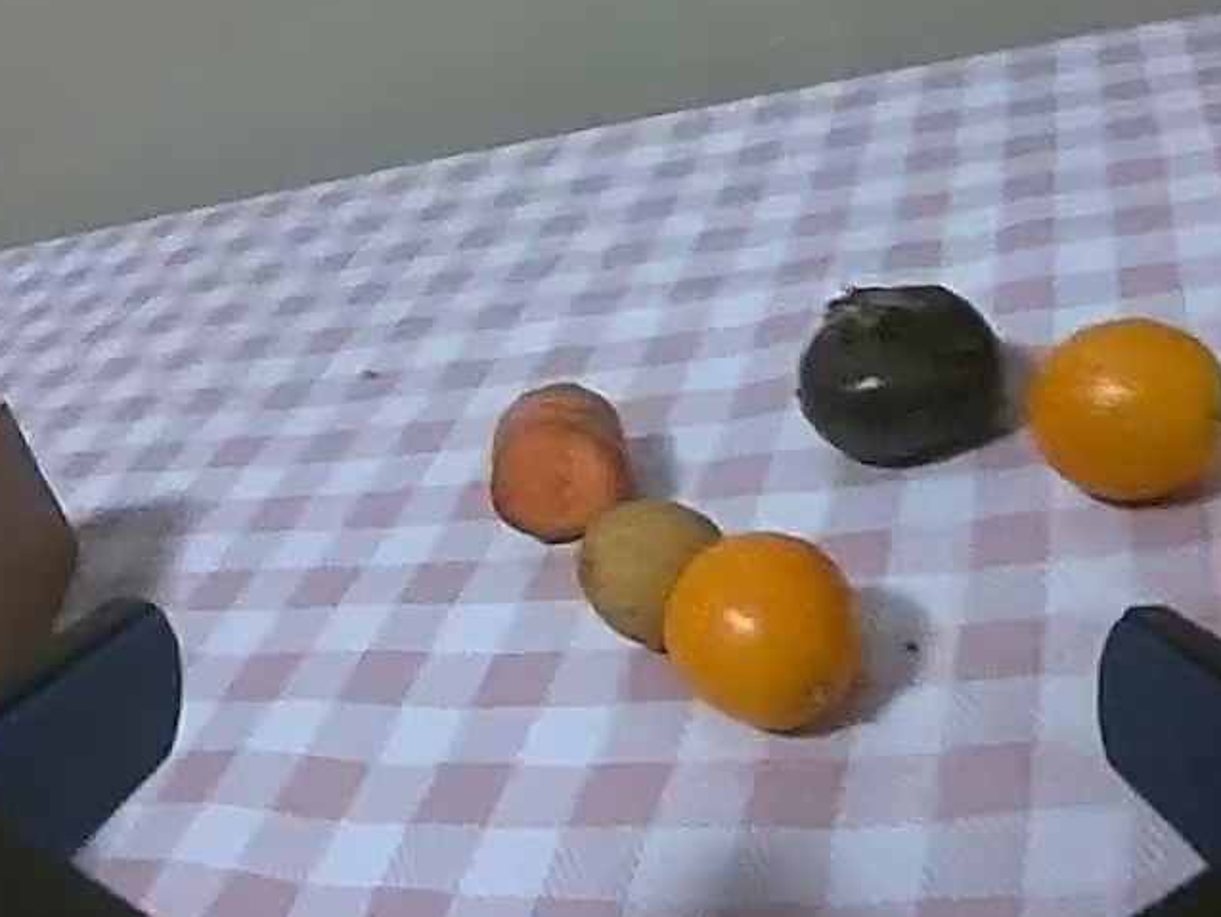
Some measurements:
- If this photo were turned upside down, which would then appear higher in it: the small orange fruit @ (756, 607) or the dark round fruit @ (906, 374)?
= the small orange fruit
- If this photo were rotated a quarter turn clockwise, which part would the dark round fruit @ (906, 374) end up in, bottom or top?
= bottom
